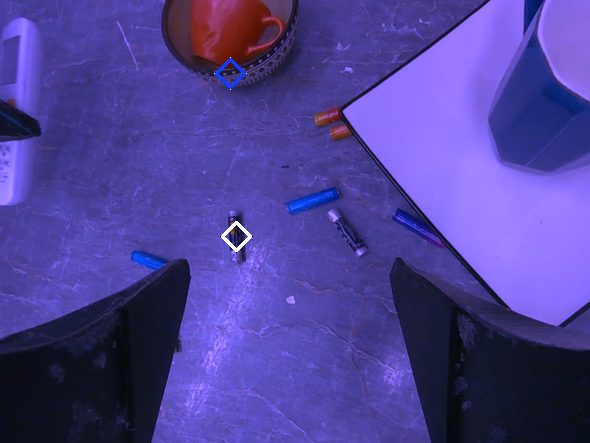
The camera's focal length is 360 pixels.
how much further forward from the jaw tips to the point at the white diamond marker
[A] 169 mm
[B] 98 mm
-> B
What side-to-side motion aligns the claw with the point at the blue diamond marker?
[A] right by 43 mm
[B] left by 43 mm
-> B
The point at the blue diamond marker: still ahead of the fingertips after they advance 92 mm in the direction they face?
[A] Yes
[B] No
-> A
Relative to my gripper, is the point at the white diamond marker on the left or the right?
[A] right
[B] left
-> B
